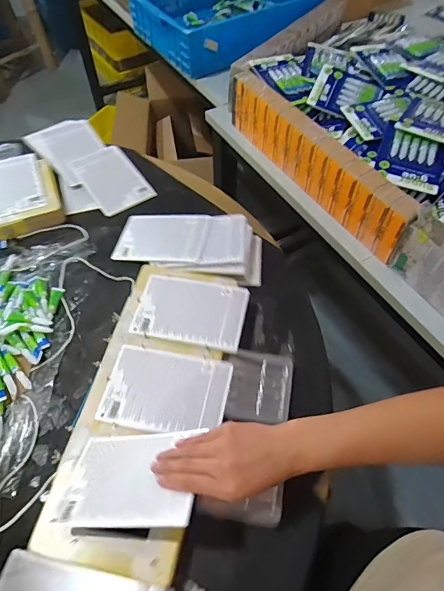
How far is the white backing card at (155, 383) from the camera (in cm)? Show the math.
Edges: (106, 384), (225, 404)
Actual size ~ 16.9 cm
Apparent size = sqrt((225 - 106)**2 + (404 - 384)**2) = 121 px
Focal length ~ 400 px
Distance = focal length * actual size / apparent size = 400 * 16.9 / 121 = 55.9 cm
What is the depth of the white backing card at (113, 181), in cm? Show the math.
Edges: (92, 152), (131, 207)
Actual size ~ 14.3 cm
Apparent size = sqrt((131 - 92)**2 + (207 - 152)**2) = 67 px
Distance = focal length * actual size / apparent size = 400 * 14.3 / 67 = 85.4 cm
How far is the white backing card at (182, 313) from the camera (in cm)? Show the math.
Edges: (138, 300), (244, 321)
Actual size ~ 17.1 cm
Apparent size = sqrt((244 - 138)**2 + (321 - 300)**2) = 108 px
Distance = focal length * actual size / apparent size = 400 * 17.1 / 108 = 63.3 cm
